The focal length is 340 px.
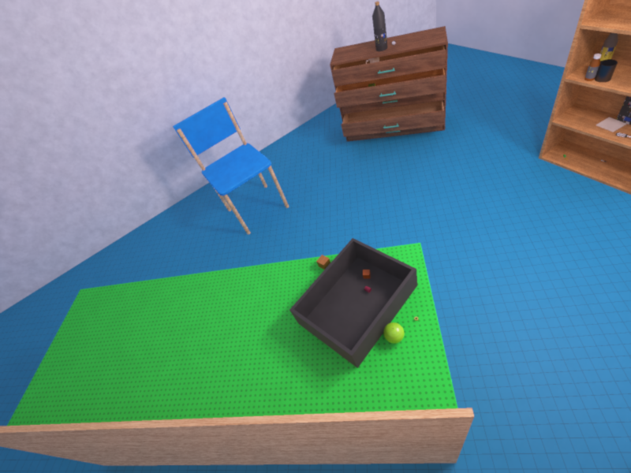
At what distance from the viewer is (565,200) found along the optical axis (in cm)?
216.5

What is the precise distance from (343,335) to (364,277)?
0.260 m

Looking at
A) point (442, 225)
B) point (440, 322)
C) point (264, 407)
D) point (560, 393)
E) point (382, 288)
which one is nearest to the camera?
point (264, 407)

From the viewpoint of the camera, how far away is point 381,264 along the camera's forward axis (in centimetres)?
140.1

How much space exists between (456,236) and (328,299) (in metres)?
1.198

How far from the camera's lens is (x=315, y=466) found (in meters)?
1.598

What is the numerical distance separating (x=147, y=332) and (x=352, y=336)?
37.17 inches

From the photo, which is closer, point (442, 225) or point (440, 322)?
point (440, 322)

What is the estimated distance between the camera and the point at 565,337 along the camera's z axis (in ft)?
5.492

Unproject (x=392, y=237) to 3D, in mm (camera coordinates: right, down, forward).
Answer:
(525, 8, 2327)

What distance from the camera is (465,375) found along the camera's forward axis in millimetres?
1678

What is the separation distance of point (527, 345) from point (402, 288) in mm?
942

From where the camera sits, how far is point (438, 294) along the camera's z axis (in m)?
1.982

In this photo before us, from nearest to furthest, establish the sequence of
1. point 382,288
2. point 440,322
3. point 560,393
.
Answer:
point 382,288
point 560,393
point 440,322

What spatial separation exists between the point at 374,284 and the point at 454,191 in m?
1.396

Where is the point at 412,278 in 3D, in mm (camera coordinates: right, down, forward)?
(364, 158, 1273)

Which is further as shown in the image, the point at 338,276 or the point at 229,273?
the point at 229,273

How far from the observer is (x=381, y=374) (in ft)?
3.848

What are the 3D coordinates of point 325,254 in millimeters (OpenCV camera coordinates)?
(69, 124, 2385)

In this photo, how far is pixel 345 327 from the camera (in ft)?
4.302

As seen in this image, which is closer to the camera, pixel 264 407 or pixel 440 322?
pixel 264 407

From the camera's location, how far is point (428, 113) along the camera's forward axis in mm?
2655

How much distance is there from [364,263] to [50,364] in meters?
1.512
